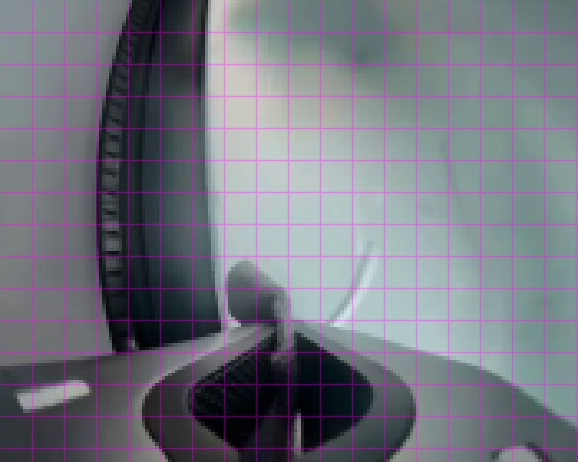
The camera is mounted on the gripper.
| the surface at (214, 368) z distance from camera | 0.064m |
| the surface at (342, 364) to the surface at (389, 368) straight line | 0.016m |
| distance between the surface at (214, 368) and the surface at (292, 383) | 0.046m |
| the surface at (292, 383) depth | 0.092m |
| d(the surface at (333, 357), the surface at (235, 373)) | 0.035m |
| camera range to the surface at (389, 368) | 0.064m |
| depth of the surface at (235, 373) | 0.070m |
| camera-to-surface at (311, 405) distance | 0.086m |
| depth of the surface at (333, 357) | 0.074m |
